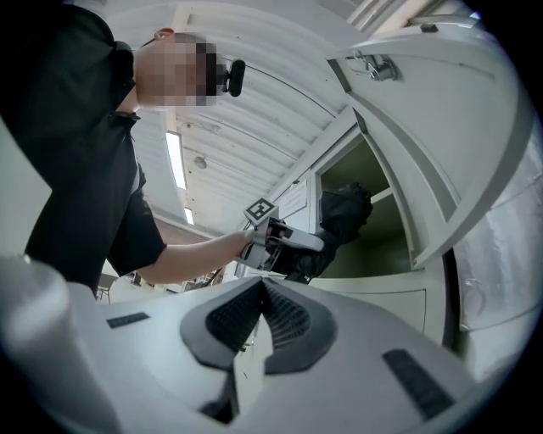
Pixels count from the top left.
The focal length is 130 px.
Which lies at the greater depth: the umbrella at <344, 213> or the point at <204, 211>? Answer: Checking the umbrella at <344, 213> against the point at <204, 211>, the farther from the camera turns out to be the point at <204, 211>.
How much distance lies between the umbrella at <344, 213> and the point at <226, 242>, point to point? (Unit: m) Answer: Between the umbrella at <344, 213> and the point at <226, 242>, the distance is 0.24 m.
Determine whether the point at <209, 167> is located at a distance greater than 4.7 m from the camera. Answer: No.
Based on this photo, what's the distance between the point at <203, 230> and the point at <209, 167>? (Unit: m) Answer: In the real scene, the point at <203, 230> and the point at <209, 167> are separated by 2.98 m, point to point.
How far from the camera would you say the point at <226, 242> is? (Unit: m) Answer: The distance from the camera to the point at <226, 242> is 0.27 m.
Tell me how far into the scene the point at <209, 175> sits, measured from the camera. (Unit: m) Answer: From where the picture was taken, the point at <209, 175> is about 2.23 m away.
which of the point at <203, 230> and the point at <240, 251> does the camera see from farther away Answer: Between the point at <240, 251> and the point at <203, 230>, the one that lies farther from the camera is the point at <203, 230>.
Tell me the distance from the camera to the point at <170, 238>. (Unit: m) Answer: Seen from the camera, the point at <170, 238> lies at a depth of 4.03 m.
